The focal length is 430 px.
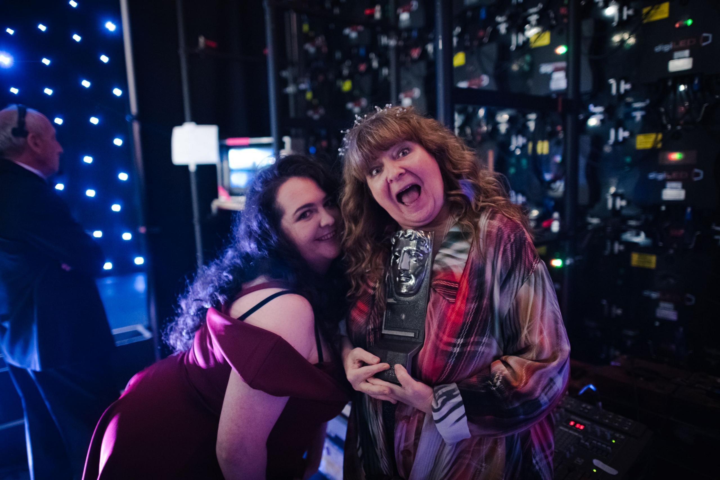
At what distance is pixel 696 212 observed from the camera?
232 centimetres

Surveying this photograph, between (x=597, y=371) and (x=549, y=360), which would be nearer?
(x=549, y=360)

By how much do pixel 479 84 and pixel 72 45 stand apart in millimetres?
3367

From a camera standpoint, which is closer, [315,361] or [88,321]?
[315,361]

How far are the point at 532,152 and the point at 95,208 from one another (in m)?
3.69

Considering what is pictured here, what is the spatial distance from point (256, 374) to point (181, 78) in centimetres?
427

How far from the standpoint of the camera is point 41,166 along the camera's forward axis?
2.19 meters

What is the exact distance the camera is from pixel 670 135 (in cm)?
239

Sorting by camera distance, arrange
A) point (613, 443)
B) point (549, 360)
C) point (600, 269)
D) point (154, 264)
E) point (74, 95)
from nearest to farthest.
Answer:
point (549, 360) < point (613, 443) < point (600, 269) < point (74, 95) < point (154, 264)

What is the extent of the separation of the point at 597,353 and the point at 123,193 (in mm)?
4125

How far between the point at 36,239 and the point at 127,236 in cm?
209

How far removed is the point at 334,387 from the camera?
117 cm

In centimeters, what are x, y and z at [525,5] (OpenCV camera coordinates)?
(111, -157, 285)

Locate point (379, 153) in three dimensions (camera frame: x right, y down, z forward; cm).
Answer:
(5, -23, 114)

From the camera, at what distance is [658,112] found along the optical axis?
2422mm

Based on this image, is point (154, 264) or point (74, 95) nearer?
point (74, 95)

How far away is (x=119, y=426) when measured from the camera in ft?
3.92

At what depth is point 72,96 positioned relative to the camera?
3.57 m

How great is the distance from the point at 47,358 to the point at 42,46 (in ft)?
8.72

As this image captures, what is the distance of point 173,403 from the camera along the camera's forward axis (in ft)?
4.04

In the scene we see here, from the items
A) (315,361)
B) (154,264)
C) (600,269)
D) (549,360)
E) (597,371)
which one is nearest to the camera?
(549,360)

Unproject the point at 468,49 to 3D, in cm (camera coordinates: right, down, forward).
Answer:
(82, -144, 322)

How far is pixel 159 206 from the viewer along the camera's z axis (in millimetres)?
4473
